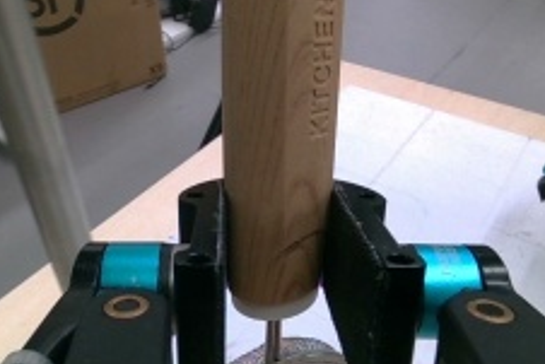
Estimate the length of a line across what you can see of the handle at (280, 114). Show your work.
True size ≈ 1.9 cm
Endpoints: (225, 114), (336, 114)
Size in pixels = 336 - 225 = 111 px
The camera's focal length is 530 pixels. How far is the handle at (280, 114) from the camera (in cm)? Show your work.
Depth = focal length * true size / size in pixels = 530 * 1.9 / 111 = 9.1 cm
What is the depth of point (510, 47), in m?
2.378
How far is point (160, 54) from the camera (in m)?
2.090
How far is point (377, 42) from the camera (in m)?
2.440
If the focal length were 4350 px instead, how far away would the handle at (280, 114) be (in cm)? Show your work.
Depth = focal length * true size / size in pixels = 4350 * 1.9 / 111 = 74.5 cm
